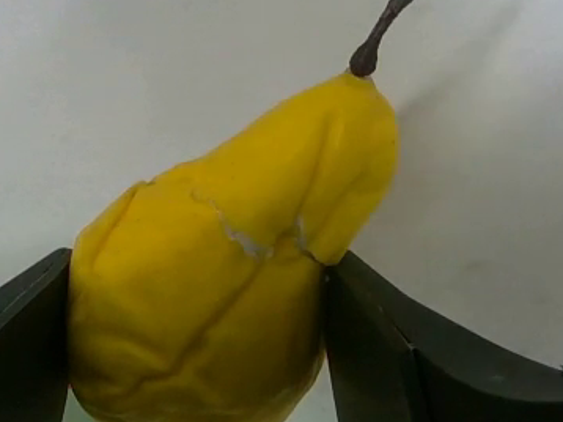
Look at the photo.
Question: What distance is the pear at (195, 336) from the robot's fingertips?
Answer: That's about 4 cm.

